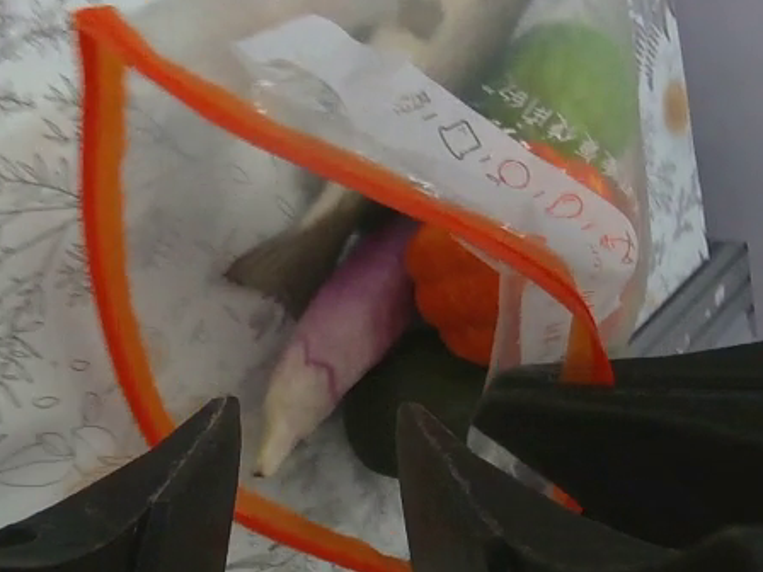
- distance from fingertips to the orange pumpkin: 0.09 meters
